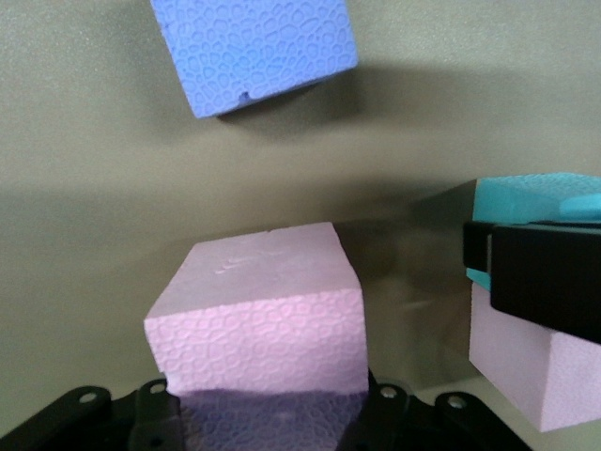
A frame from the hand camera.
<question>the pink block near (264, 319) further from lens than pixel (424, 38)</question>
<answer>no</answer>
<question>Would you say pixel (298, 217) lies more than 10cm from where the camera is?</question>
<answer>yes</answer>
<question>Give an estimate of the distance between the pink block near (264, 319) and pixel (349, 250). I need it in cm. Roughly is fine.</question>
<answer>12cm</answer>
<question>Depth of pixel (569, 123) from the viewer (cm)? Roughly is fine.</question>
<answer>21cm</answer>
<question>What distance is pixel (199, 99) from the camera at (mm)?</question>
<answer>116mm</answer>
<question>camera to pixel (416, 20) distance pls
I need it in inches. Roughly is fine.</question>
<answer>7in</answer>
